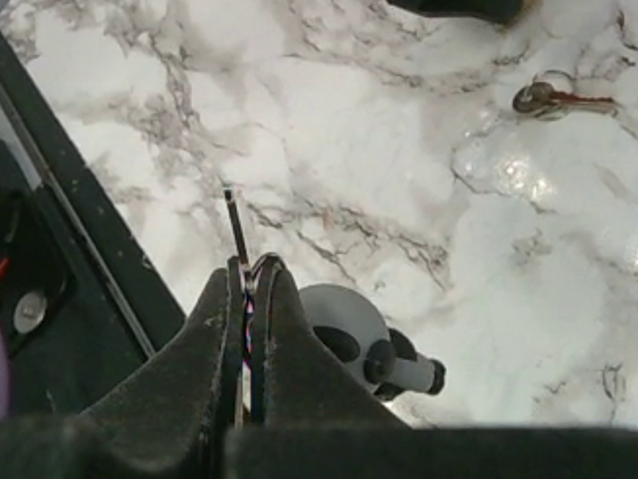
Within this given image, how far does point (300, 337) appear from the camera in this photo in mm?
106

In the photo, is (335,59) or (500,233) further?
(335,59)

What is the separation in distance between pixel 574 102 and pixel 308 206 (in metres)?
0.138

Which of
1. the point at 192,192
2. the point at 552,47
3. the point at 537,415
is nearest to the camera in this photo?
the point at 537,415

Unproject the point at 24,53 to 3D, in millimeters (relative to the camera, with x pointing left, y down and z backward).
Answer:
(251, -158, -635)

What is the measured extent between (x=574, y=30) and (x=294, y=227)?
162 millimetres

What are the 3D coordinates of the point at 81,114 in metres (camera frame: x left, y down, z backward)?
(0.173, -0.091, -0.548)

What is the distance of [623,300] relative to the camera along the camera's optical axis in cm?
28.8

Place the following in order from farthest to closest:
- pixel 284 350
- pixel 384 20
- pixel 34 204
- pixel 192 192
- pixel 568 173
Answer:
pixel 34 204 > pixel 192 192 > pixel 384 20 > pixel 568 173 > pixel 284 350

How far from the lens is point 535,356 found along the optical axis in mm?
300

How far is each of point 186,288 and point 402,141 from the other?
144mm

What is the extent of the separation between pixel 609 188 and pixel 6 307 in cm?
38.2

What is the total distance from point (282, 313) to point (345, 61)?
315 mm

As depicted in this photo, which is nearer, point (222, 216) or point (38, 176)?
point (222, 216)

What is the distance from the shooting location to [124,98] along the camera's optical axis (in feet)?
1.717

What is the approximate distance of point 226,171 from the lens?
43.7 cm

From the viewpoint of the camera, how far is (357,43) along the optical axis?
41.3 centimetres

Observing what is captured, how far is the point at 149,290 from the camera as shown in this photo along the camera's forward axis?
0.441 m

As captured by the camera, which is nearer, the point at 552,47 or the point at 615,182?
the point at 615,182

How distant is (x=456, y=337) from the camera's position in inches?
12.66

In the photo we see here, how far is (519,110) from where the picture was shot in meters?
0.336

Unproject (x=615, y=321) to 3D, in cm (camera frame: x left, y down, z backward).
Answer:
(-10.8, 3.0, -28.8)

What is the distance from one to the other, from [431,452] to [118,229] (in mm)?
462
